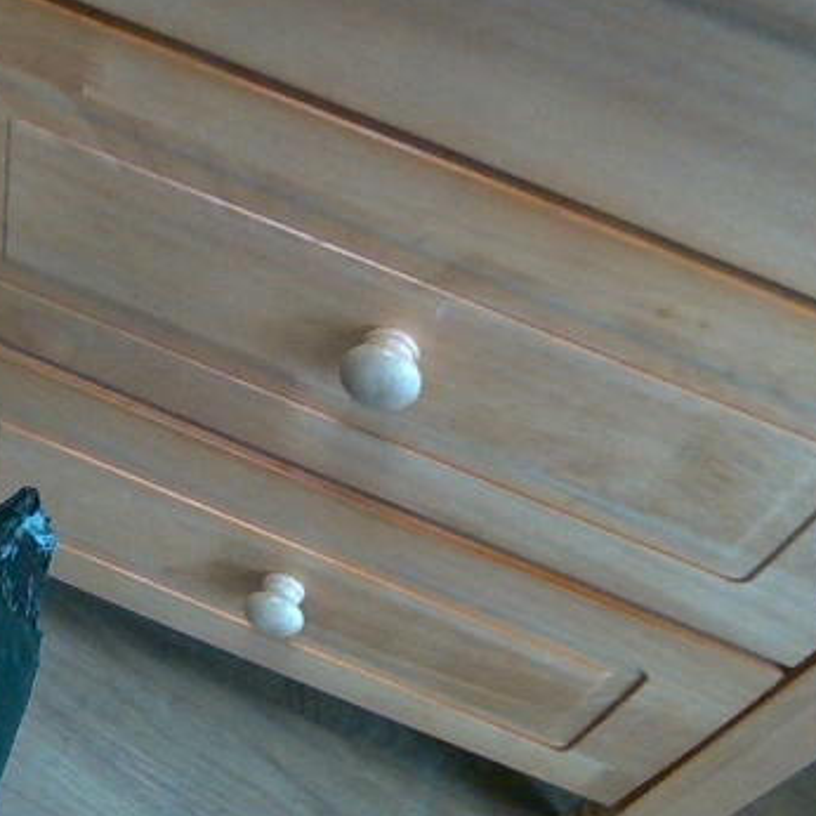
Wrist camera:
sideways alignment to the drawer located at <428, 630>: 2.7 cm to the right
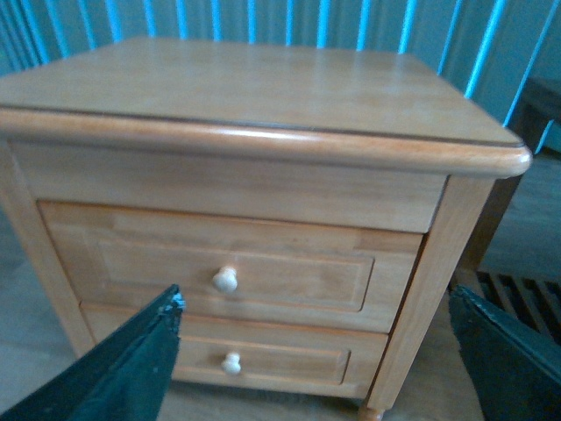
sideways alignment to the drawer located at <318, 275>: 3.0 cm to the right
